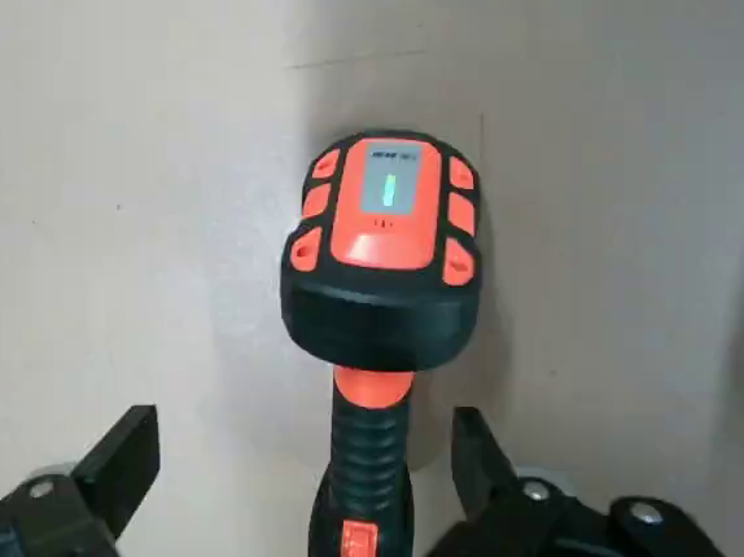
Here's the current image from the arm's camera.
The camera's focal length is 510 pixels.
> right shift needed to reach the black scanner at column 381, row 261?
yes
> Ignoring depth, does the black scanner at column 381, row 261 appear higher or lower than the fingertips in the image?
higher
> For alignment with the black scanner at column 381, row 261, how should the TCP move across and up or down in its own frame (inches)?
right by 0.9 in and up by 1.9 in
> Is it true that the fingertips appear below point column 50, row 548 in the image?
no
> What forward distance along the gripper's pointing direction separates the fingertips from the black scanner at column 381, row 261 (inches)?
roughly 0.3 in
